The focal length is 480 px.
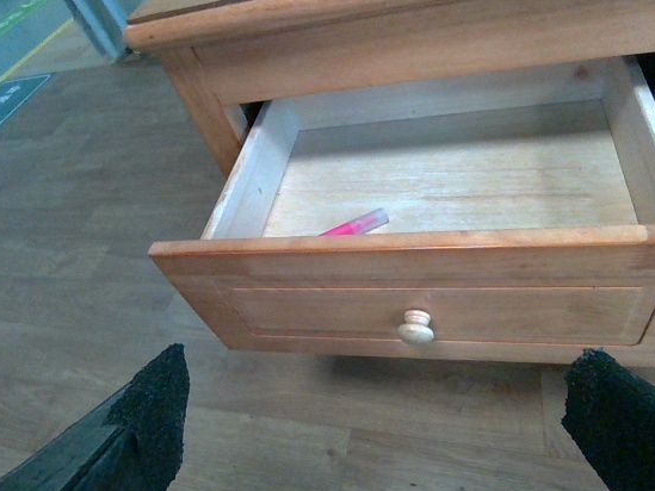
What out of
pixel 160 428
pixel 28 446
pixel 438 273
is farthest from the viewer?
pixel 28 446

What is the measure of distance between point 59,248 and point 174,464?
1128 millimetres

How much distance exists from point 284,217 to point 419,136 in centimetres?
16.6

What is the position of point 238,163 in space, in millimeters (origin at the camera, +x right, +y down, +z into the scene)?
(-82, -75, 437)

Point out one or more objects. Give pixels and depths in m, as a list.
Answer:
- drawer (428, 243): 0.269 m
- round knob (416, 327): 0.310 m

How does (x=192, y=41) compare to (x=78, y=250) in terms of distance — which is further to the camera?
(x=78, y=250)

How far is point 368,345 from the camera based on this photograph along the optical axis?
37.3cm

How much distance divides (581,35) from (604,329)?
205 mm

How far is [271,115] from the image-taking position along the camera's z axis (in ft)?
1.611

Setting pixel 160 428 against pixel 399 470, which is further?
pixel 399 470

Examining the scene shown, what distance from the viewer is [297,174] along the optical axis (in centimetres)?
51.1

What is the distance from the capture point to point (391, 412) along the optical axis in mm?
626

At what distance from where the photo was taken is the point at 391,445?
0.599 m

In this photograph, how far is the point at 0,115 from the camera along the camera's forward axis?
5.631 feet

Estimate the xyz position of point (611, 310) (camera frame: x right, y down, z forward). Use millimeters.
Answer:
(173, 40, 285)

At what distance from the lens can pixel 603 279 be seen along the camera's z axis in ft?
0.867

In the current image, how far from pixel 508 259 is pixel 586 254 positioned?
0.129 ft

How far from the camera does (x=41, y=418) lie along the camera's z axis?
0.784 m
